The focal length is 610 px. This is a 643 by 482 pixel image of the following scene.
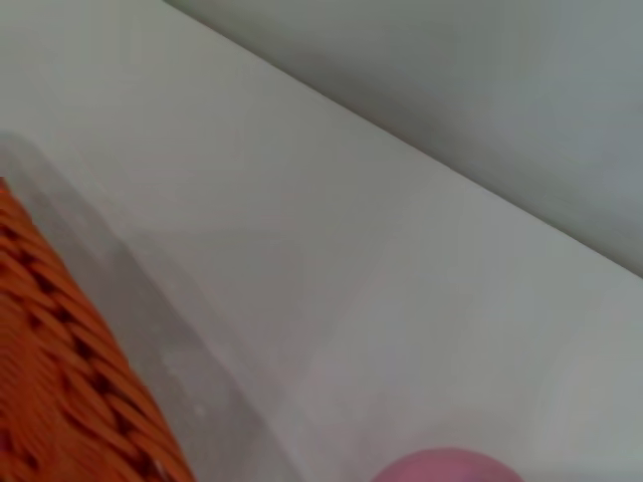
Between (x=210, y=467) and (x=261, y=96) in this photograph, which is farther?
(x=261, y=96)

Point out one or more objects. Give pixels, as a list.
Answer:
- basket [70,372]
- peach [448,466]

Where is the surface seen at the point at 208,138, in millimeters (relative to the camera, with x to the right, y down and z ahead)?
(-62, -54, 317)

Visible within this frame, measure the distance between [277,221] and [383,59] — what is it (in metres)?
0.106

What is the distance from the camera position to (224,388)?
0.794 feet

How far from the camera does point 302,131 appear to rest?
1.074ft

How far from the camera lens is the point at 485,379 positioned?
0.836ft

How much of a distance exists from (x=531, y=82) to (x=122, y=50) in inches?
8.78

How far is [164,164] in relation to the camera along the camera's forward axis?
11.96 inches

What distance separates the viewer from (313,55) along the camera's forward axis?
13.55 inches

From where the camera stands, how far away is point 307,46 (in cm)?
34.1

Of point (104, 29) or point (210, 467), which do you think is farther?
point (104, 29)

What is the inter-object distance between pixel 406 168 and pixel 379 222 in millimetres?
40

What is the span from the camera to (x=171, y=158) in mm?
306

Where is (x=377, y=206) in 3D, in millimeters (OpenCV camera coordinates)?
(24, -18, 303)

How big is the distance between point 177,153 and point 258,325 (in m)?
0.106

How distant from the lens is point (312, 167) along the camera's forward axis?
31.4cm
